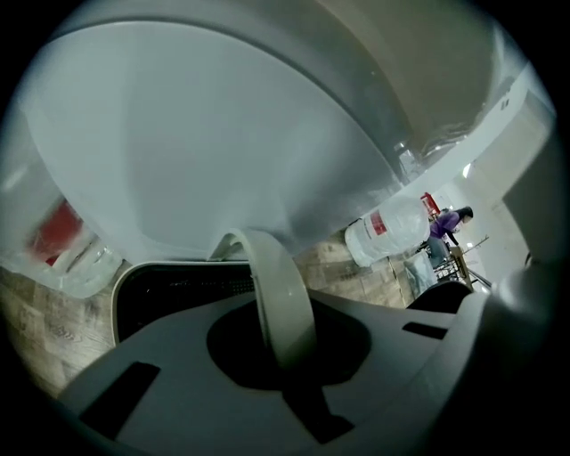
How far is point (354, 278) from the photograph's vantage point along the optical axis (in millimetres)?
605

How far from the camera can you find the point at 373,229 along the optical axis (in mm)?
587

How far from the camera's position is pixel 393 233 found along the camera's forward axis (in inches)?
20.54

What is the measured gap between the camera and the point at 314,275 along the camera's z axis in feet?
1.593

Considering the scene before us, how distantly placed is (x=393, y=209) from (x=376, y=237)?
0.157m

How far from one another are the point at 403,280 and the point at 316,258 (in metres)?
1.214

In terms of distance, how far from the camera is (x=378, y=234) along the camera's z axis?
566mm

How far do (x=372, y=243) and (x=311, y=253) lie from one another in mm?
338

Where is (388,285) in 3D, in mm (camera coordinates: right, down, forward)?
(763, 439, 782)

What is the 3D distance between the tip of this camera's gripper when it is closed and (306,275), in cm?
38.6

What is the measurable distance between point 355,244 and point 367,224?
11.8cm

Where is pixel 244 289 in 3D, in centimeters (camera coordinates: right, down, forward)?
(-10.0, 16.1, 31.3)

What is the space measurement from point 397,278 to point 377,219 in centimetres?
81.8

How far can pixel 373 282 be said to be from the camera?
2.240 ft

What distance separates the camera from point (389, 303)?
2.243ft

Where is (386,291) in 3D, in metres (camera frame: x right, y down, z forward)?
(0.689, 0.448, 0.721)

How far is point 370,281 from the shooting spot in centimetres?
66.9

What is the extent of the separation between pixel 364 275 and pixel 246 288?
66.7 centimetres

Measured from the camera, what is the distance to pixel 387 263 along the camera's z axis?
93.9 cm
